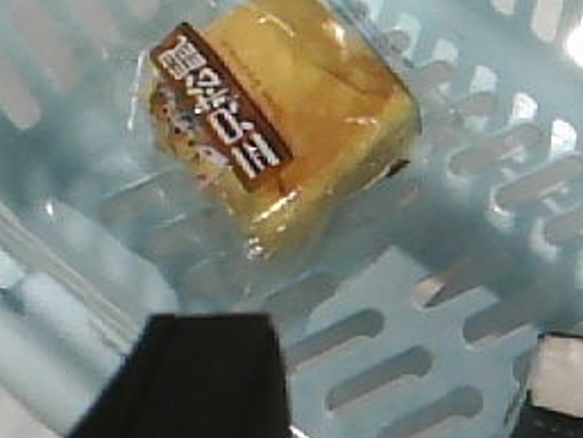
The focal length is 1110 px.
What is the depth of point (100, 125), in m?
0.42
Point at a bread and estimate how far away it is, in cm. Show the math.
Position in the image: (311, 119)
Edge pixels: (206, 28), (350, 194)
Size in the image = √((350 - 206)² + (194 - 28)²) = 220 px
Real size ≈ 7.6 cm
Distance = focal length · real size / size in the image = 1110 · 7.6 / 220 = 38.3 cm
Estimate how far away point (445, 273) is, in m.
0.40
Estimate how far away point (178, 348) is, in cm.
10.4
